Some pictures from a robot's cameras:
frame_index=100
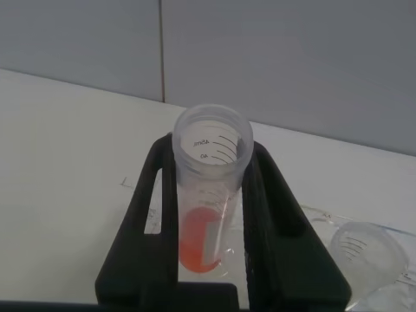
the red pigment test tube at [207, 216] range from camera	12.3 centimeters
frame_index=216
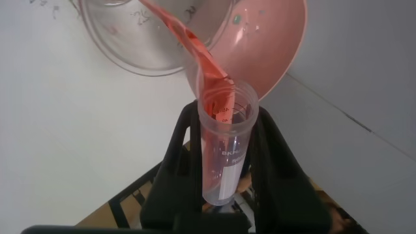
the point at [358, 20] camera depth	25.1 centimeters
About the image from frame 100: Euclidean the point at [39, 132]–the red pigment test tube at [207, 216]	32.1 centimeters
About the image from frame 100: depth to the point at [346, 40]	30.1 centimeters
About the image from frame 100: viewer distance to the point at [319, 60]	32.3 centimeters
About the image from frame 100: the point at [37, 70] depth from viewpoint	43.3 centimeters
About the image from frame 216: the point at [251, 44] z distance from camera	28.5 centimeters
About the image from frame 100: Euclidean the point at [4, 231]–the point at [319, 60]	37.1 centimeters
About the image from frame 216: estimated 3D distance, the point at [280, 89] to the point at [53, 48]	42.3 centimeters
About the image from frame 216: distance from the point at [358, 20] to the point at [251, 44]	12.7 centimeters
